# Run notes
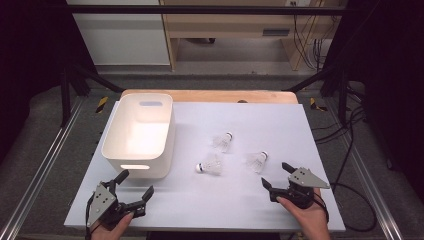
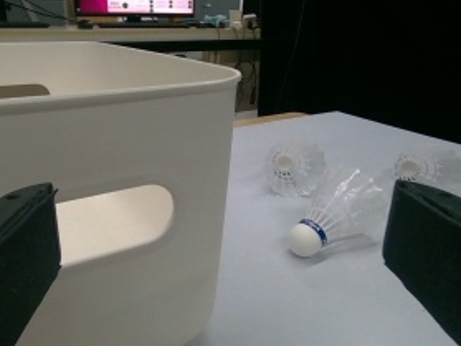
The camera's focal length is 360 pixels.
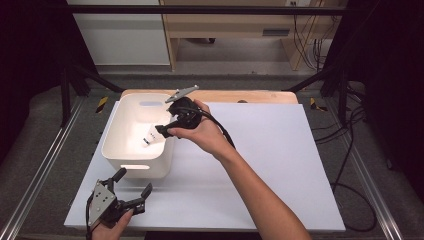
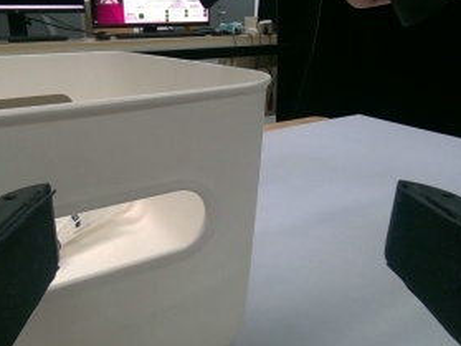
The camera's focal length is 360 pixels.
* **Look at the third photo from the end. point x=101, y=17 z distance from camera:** 1651mm
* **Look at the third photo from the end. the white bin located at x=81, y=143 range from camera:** 115mm
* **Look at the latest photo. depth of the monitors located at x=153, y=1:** 1709mm
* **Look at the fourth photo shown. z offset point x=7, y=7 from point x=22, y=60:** 1109mm
